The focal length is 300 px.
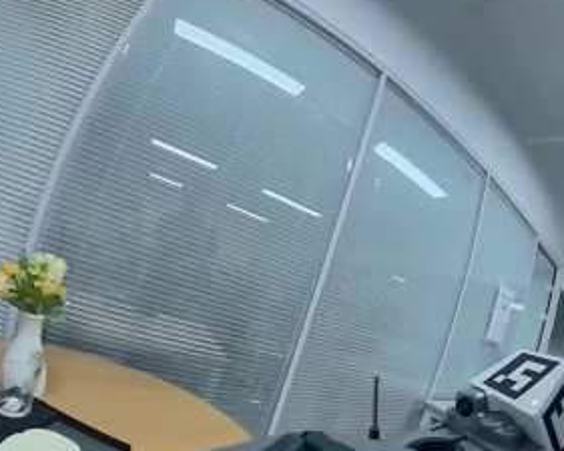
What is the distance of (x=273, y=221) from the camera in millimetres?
1239

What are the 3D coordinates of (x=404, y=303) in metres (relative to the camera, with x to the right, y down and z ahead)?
(0.670, 0.416, 1.536)

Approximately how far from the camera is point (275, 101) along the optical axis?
4.165ft

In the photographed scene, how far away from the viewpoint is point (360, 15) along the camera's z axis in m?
1.53

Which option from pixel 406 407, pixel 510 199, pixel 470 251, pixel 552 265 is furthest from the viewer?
pixel 552 265

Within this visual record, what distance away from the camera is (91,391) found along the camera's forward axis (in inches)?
24.68

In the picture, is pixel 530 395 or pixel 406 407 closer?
pixel 530 395

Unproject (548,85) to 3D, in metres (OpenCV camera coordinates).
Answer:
(2.121, -1.236, 1.916)

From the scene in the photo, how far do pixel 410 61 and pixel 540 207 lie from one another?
6.816ft

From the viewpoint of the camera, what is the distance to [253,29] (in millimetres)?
1246

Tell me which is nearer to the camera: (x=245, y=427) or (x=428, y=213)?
(x=245, y=427)

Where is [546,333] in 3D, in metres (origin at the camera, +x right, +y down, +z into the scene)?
(2.998, 1.113, 2.582)

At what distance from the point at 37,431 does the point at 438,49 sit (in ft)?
8.30

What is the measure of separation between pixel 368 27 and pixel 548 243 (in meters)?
2.82

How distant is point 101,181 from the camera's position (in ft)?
3.21

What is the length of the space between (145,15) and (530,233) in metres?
3.16

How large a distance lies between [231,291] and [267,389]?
1.560 feet

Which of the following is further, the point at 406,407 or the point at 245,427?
the point at 406,407

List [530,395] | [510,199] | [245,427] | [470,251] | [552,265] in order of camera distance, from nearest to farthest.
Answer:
1. [530,395]
2. [245,427]
3. [470,251]
4. [510,199]
5. [552,265]

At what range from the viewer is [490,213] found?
195.1cm

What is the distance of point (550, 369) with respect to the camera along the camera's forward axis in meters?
0.17

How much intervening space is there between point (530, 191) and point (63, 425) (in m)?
3.38

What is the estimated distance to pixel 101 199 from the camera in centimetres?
97.7
